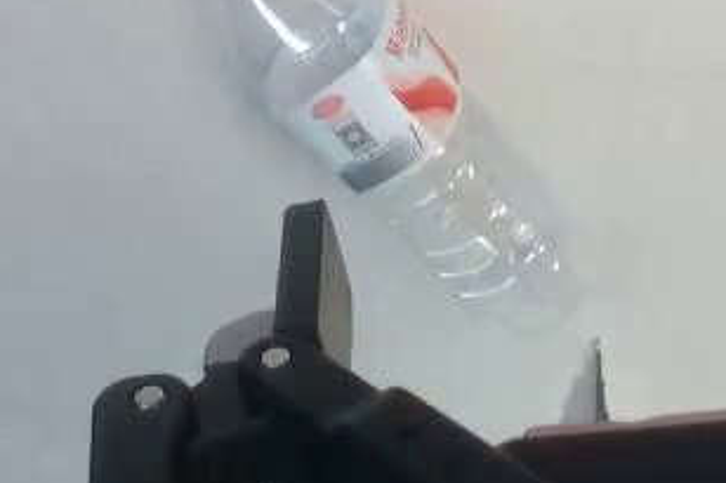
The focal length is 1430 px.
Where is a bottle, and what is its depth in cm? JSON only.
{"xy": [352, 74], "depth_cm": 52.4}
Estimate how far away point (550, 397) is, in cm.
72.2
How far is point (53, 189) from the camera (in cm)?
63.6
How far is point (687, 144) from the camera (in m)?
0.620
